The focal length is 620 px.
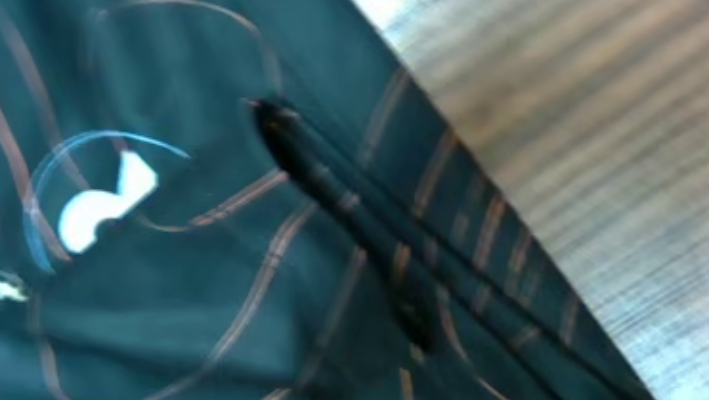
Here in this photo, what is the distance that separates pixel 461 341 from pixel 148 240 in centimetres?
7.3

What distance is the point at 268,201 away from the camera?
0.137m

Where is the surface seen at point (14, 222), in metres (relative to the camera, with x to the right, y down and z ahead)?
(-0.076, 0.005, 0.146)

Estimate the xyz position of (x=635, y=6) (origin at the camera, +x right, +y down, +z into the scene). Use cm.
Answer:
(5.5, -3.8, 11.7)

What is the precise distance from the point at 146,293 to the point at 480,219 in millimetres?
77

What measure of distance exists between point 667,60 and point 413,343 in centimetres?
8.0

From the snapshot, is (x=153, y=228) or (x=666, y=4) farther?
(x=153, y=228)

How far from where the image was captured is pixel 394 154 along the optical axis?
0.426 ft

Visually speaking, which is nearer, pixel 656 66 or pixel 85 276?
pixel 656 66

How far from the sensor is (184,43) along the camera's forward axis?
13.0cm

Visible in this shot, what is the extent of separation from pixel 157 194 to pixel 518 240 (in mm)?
79

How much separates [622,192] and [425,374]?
0.195ft

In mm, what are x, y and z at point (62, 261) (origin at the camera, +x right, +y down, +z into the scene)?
(-66, 14, 147)

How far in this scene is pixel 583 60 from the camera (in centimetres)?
12.0

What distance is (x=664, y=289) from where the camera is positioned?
12.9 centimetres

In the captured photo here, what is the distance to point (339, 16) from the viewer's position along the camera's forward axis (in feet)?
0.409

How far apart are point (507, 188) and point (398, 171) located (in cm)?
2.3

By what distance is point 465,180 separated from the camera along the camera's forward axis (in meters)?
0.129

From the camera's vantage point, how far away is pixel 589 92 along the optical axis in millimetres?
122

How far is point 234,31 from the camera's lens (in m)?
0.129

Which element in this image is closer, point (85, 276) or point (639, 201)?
point (639, 201)
